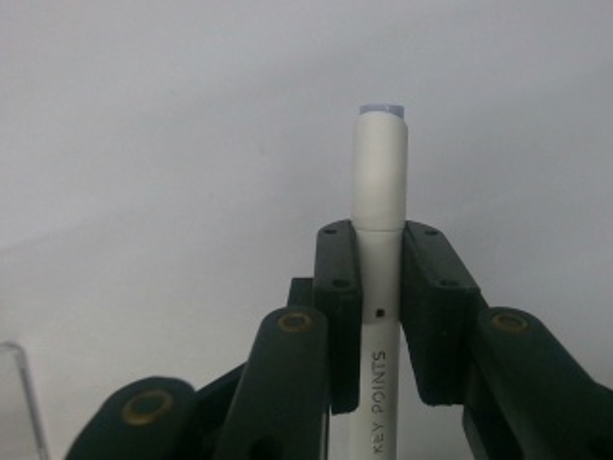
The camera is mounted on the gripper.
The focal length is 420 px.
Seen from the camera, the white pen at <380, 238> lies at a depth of 94 mm.
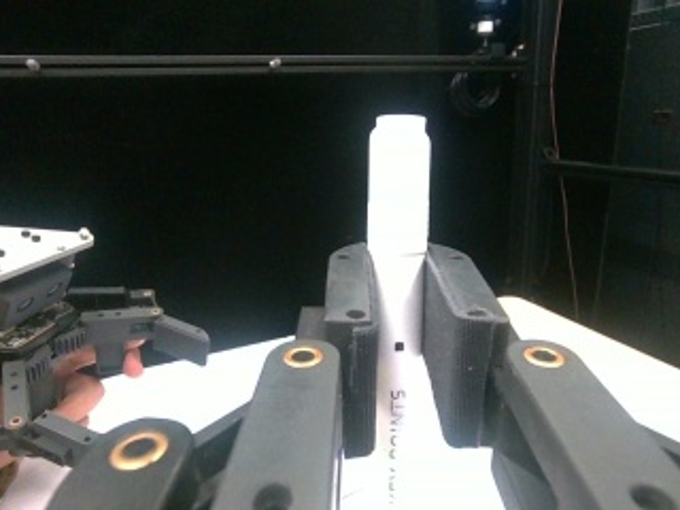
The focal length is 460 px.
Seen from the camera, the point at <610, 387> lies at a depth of 439 mm.
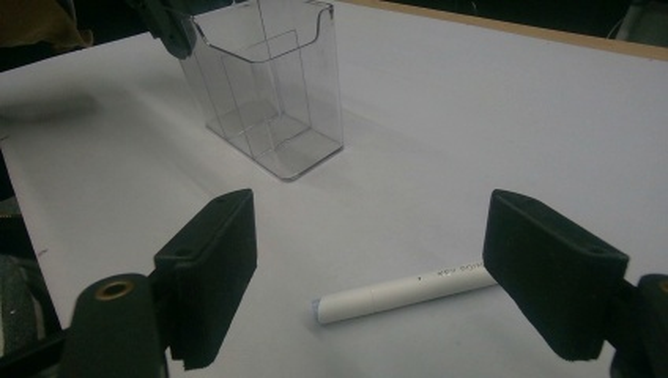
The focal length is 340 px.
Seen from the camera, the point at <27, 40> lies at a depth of 313 mm.
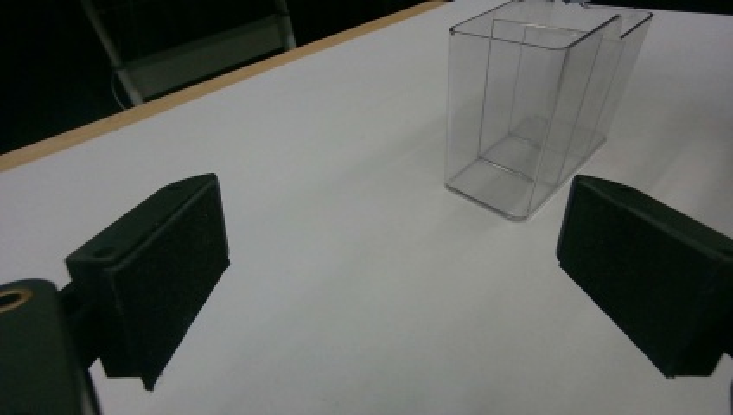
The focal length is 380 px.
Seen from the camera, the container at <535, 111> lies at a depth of 181 mm.
